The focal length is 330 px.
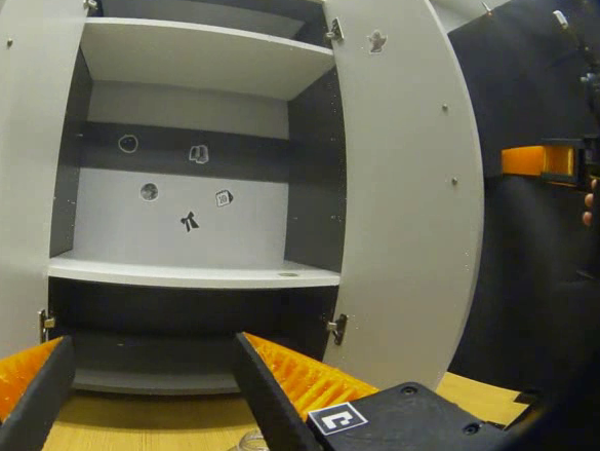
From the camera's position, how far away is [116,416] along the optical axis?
0.474 metres

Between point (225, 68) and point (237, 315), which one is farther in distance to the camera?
point (237, 315)

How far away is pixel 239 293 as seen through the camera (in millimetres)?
722

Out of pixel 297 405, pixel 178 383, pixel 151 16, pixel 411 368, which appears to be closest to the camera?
pixel 297 405

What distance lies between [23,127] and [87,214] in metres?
0.421

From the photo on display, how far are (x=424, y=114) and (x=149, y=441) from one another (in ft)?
2.324

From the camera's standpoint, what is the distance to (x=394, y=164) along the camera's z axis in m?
0.447

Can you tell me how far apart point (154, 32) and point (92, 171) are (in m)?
0.346

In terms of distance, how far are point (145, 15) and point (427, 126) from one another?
1.992 feet

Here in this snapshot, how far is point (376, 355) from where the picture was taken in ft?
1.425

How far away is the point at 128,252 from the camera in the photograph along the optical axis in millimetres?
616

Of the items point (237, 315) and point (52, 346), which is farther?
point (237, 315)

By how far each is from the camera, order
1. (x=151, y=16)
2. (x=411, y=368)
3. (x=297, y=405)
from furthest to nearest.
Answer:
(x=151, y=16), (x=411, y=368), (x=297, y=405)

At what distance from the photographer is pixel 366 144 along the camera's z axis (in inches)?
19.66

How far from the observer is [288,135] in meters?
0.774

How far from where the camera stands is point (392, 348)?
1.350 feet

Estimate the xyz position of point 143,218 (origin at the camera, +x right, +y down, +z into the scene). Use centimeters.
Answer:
(-31.9, -1.4, 62.5)

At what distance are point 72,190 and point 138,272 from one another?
0.260m

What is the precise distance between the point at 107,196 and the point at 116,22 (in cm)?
39.5

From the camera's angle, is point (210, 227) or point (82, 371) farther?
point (210, 227)

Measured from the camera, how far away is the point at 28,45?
0.170 meters

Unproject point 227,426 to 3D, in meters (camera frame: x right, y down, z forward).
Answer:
(-0.090, 0.453, 0.538)

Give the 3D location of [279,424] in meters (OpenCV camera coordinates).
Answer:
(0.002, 0.073, 0.091)
